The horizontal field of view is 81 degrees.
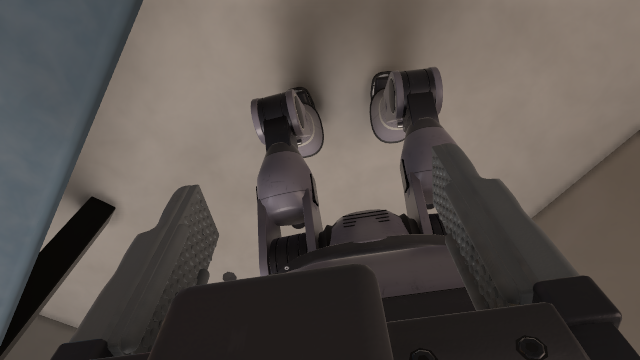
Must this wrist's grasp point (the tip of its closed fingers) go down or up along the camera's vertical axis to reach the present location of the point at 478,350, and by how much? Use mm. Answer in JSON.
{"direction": "down", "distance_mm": 23}

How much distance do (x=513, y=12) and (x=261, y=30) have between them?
2.532 feet

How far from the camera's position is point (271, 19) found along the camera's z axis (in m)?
1.14

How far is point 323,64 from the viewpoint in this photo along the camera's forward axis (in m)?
1.21

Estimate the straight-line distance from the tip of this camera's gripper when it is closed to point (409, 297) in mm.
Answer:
224

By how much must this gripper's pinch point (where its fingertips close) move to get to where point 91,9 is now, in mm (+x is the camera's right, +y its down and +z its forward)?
(-249, -192, 251)

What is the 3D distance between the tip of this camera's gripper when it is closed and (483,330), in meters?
0.10

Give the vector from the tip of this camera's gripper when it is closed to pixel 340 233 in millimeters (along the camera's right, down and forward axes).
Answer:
(36, 87, 486)

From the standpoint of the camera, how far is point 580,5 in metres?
1.13

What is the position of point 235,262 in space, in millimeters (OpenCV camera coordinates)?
(-373, 365, 1651)

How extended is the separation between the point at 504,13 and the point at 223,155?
1036 millimetres

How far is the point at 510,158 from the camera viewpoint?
55.07 inches

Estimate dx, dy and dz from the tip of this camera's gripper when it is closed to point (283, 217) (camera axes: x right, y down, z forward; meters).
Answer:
(-0.073, 0.070, 0.594)

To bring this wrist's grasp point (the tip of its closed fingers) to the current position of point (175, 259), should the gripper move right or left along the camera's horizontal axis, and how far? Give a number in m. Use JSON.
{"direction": "left", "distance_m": 0.046}

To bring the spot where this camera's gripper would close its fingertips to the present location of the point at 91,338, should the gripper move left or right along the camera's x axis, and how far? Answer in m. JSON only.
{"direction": "left", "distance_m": 0.056}

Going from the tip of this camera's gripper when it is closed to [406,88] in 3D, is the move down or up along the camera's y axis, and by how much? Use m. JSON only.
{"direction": "up", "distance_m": 0.201}

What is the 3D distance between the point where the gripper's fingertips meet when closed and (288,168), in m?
0.58

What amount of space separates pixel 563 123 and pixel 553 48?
0.930 ft

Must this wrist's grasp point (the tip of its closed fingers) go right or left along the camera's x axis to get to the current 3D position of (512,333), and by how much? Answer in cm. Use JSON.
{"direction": "right", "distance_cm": 3.4}

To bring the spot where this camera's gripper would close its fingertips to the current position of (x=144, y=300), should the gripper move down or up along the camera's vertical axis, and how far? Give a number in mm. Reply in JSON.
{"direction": "down", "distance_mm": 28}
